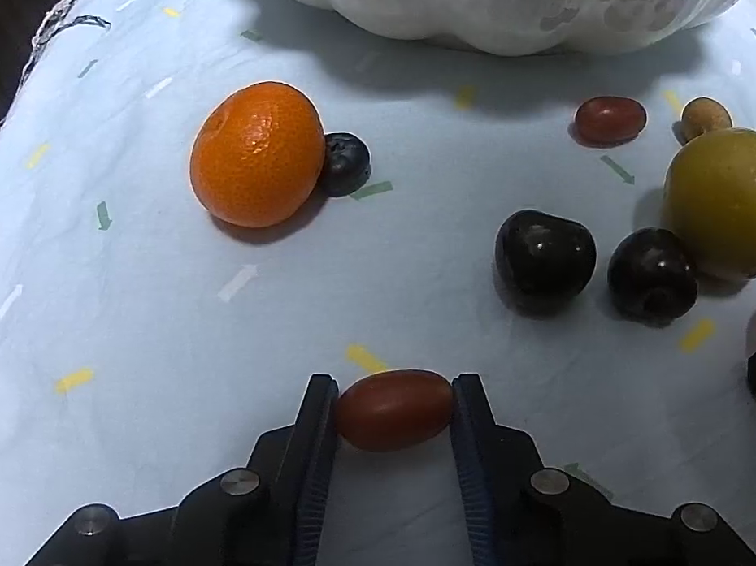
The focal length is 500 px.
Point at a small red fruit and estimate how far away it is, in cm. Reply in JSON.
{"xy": [393, 410], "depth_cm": 11.1}
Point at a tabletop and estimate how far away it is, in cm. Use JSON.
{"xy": [171, 326], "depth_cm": 14.1}
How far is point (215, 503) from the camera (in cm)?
7.0
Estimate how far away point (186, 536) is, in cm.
6.1
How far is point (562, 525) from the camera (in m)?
0.065
